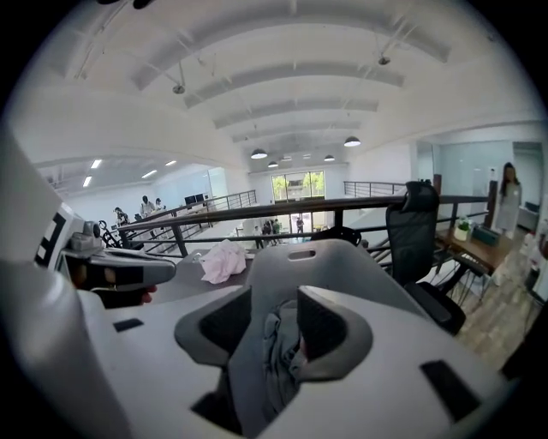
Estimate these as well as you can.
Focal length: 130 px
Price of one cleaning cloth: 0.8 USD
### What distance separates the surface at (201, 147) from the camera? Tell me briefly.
Close to 3.13 meters.

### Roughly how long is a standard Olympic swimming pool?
A standard Olympic swimming pool is 50 metres long.

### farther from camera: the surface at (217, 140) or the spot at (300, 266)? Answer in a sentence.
The surface at (217, 140) is farther.

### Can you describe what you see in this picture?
Through a fisheye view, a gripper with dark pads holds or hovers over a grey cloth on an upper floor of a bright white building, with a railing, a black office chair, and people in the background.

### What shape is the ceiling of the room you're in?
The ceiling is curved, like a wide arch.

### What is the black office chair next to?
The black office chair is next to a wooden table.

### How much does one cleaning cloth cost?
One cleaning cloth costs 0.8 USD.

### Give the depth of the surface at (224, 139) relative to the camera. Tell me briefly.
About 4.21 meters from the camera.

